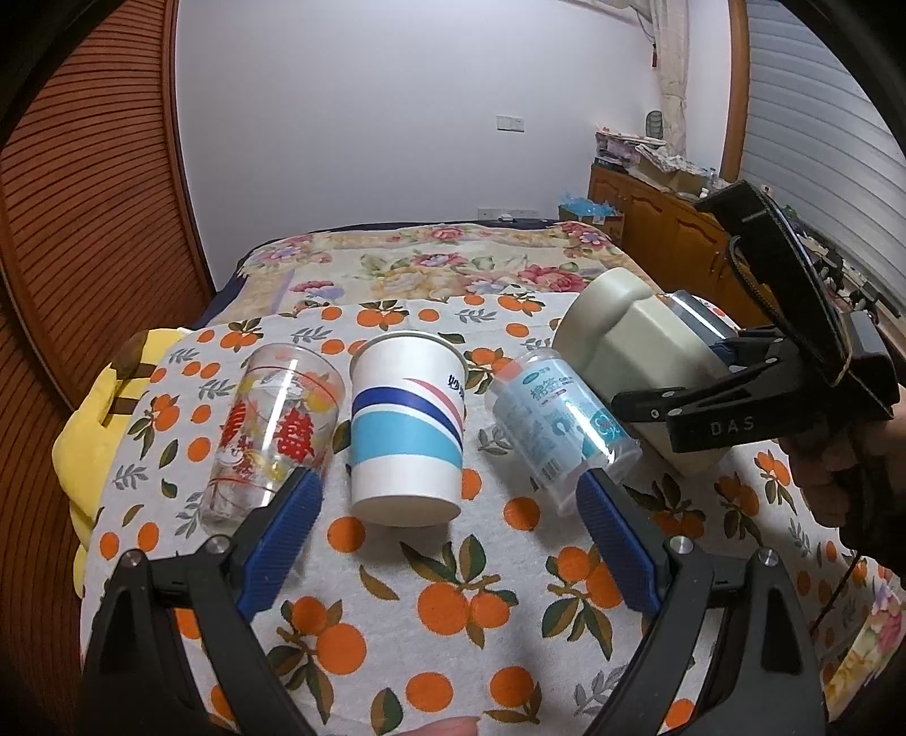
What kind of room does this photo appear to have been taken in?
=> It appears to be a bedroom with a pale wall and a bed with a floral cover.
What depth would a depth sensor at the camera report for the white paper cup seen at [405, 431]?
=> 0.150 meters
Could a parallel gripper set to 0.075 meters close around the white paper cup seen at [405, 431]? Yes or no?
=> yes
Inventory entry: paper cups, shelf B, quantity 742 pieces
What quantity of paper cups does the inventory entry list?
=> 742 pieces
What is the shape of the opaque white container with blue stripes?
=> A slightly tapered cylinder
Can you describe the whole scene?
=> Several cup-shaped containers lie on a white cloth printed with orange fruit and leaves, with dark gripper jaws with blue pads in the foreground. On the right, a hand holds a black device next to a pale, bulky object. Behind them are a floral bed cover, a plain wall and a wooden cabinet.
